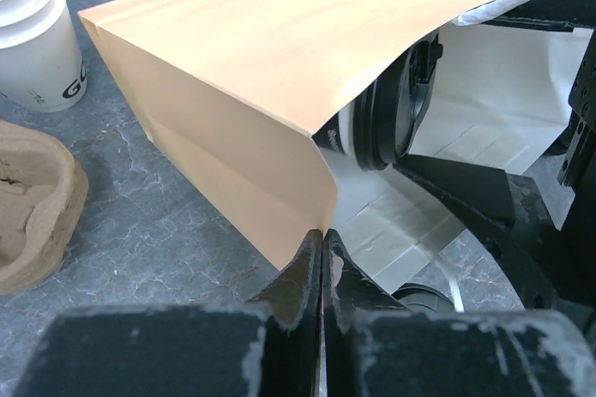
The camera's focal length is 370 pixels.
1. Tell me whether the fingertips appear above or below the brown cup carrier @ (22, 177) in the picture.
In the picture, the fingertips are below the brown cup carrier @ (22, 177).
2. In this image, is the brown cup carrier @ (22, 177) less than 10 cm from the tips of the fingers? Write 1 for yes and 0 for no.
0
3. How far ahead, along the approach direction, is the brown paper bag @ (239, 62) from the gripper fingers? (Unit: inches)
The brown paper bag @ (239, 62) is 1.7 in ahead.
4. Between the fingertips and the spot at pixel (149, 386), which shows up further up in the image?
The fingertips are further up in the image.
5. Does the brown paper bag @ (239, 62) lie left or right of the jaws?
Hmm, left.
